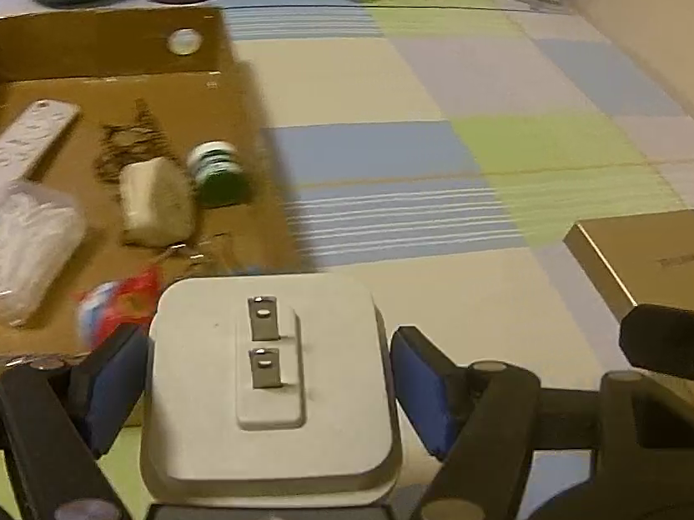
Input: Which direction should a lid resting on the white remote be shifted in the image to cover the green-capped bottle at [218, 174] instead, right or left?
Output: right
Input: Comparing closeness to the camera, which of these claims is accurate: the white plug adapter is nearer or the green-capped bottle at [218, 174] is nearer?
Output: the white plug adapter is nearer
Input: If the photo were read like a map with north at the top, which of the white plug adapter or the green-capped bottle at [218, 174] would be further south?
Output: the white plug adapter
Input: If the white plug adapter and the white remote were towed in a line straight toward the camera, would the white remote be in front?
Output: no
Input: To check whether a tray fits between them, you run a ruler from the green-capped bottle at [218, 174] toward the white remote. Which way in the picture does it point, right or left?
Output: left
